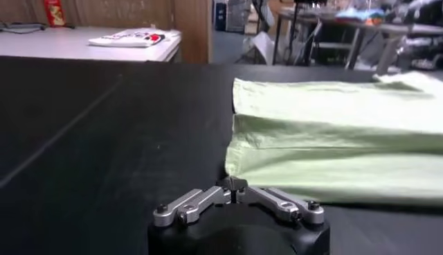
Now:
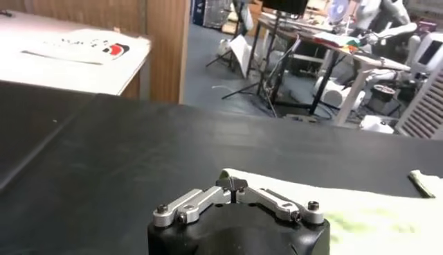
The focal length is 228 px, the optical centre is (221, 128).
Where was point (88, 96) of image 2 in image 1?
[140, 63]
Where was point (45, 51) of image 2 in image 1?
[103, 43]
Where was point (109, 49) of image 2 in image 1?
[149, 37]
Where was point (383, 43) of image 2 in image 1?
[416, 15]
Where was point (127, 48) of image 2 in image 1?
[163, 36]
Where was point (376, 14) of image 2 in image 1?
out of view
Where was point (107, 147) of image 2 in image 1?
[160, 84]
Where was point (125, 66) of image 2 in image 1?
[163, 48]
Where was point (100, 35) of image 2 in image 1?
[140, 30]
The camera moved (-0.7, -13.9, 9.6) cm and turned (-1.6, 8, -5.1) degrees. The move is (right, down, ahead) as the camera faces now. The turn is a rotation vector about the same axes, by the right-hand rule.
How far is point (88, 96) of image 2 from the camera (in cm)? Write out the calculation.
Match in image 1: (140, 63)
Lens distortion: small
Without the rotation = (140, 63) rotated by (1.6, -8, 5.1) degrees = (108, 43)
Disparity in y = 43 - 96 = -53 px
Pixels from centre = 43 - 128 = -85 px
Depth = (focal length · move down - pixels from centre · move ahead) / disparity = (228 · (-13.9) - (-85) · 9.6) / (-53) = (-3169.2 - (-816)) / (-53) = -2353.2 / (-53) = 44.4 cm
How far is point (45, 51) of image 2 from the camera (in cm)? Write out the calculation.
Match in image 1: (103, 43)
Lens distortion: small
Without the rotation = (103, 43) rotated by (1.6, -8, 5.1) degrees = (67, 15)
Disparity in y = 15 - 51 = -36 px
Pixels from centre = 15 - 128 = -113 px
Depth = (focal length · move down - pixels from centre · move ahead) / disparity = (228 · (-13.9) - (-113) · 9.6) / (-36) = (-3169.2 - (-1084.8)) / (-36) = -2084.4 / (-36) = 57.9 cm
